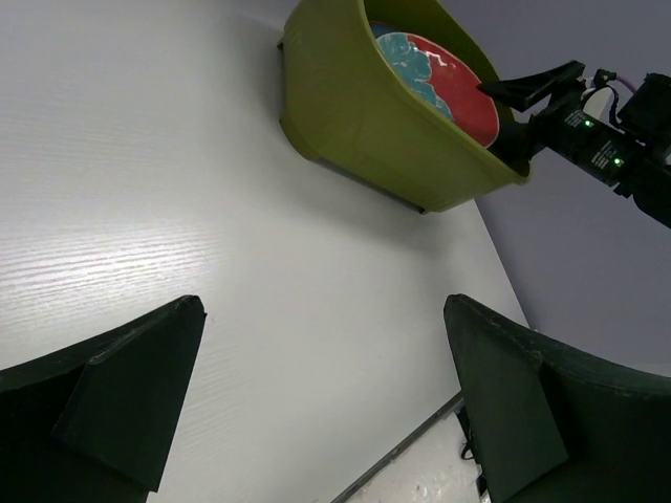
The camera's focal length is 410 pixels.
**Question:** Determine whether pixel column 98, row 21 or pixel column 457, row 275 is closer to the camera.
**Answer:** pixel column 98, row 21

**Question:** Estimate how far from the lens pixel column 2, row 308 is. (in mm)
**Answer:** 250

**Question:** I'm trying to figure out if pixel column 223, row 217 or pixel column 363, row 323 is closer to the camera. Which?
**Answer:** pixel column 223, row 217

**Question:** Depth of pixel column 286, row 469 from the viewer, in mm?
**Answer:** 345

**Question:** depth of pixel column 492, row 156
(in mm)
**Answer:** 502

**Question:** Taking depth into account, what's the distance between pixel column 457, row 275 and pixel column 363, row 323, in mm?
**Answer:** 268

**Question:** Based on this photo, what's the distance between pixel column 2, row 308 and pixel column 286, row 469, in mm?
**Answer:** 240

